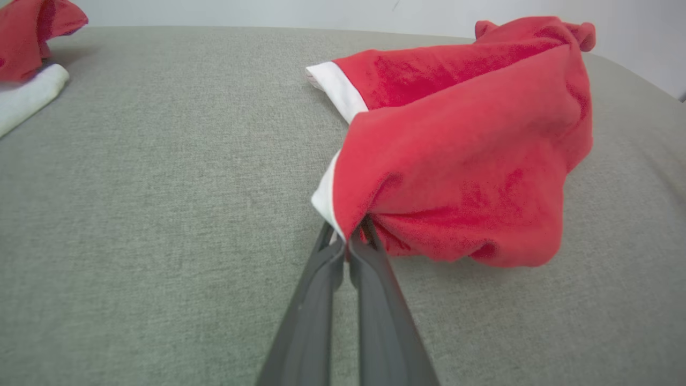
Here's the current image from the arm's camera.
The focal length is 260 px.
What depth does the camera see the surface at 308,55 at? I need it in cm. about 25.5 cm
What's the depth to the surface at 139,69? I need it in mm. about 206 mm
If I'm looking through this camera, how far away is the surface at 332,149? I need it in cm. about 17.1 cm
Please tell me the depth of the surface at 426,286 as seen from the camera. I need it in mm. about 129 mm
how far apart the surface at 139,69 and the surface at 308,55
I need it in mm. about 144 mm
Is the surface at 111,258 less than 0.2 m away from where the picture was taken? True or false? true
